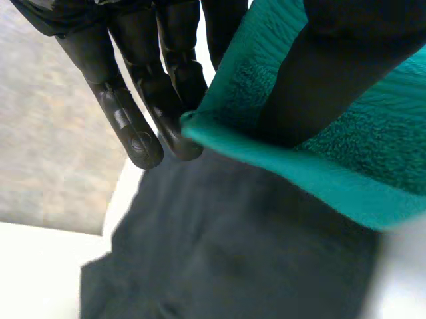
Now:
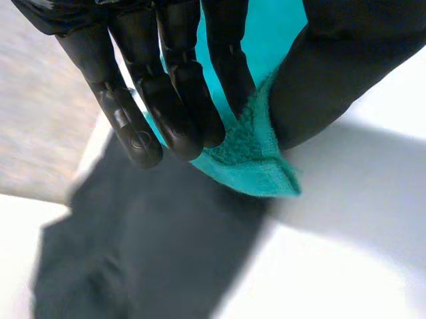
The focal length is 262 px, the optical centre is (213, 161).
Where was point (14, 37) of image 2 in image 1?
[50, 72]
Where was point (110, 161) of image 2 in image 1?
[151, 196]
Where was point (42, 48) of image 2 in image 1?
[76, 80]
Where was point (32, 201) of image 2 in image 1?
[66, 233]
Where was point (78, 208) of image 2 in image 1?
[119, 247]
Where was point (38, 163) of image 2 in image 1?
[72, 193]
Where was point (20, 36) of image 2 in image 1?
[55, 70]
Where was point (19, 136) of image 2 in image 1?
[53, 168]
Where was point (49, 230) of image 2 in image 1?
[89, 270]
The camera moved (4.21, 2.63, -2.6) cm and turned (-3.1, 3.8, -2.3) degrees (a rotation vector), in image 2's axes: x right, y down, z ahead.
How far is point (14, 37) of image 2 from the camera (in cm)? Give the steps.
Match in image 1: (50, 72)
Lens distortion: small
Corrected for the turn = (50, 72) rotated by (3.1, -3.8, 2.3) degrees = (25, 44)
Shift in x = 25 − 14 = 11 px
Pixels from centre = 25 − 213 = -188 px
Depth = (focal length × move right − pixels from centre × move ahead) ÷ shift = (262 × 4.21 − (-188) × (-2.6)) ÷ 11 = (1103.02 − 488.8) ÷ 11 = 614.22 ÷ 11 = 55.8 cm
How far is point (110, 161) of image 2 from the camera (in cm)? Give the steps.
Match in image 1: (151, 196)
Lens distortion: small
Corrected for the turn = (151, 196) rotated by (3.1, -3.8, 2.3) degrees = (132, 179)
Shift in x = 132 − 110 = 22 px
Pixels from centre = 132 − 213 = -81 px
Depth = (focal length × move right − pixels from centre × move ahead) ÷ shift = (262 × 4.21 − (-81) × (-2.6)) ÷ 22 = (1103.02 − 210.6) ÷ 22 = 892.42 ÷ 22 = 40.6 cm
